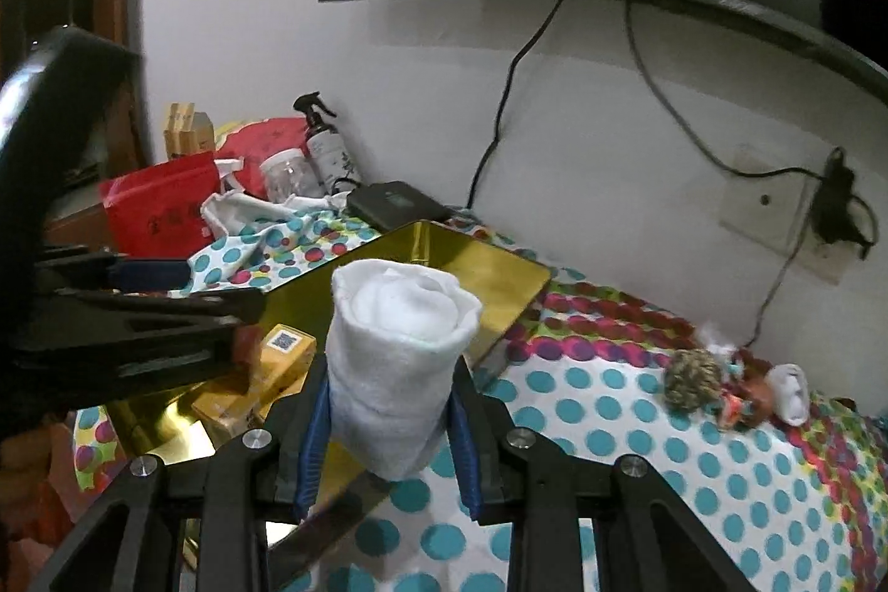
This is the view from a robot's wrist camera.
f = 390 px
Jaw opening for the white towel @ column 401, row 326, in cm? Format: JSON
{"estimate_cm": 3.2}
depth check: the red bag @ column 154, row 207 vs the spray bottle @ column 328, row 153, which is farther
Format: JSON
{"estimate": "spray bottle"}
